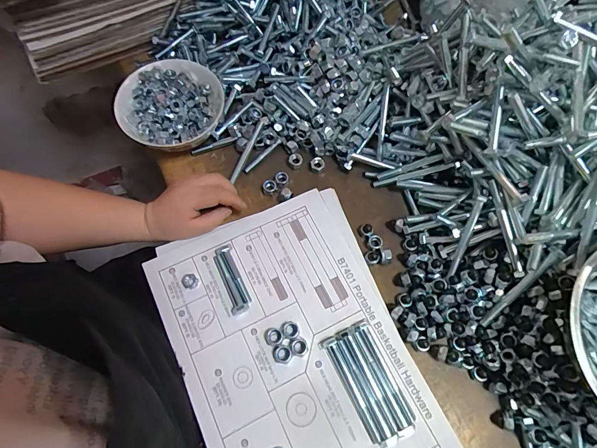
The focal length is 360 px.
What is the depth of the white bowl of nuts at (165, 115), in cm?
46.9
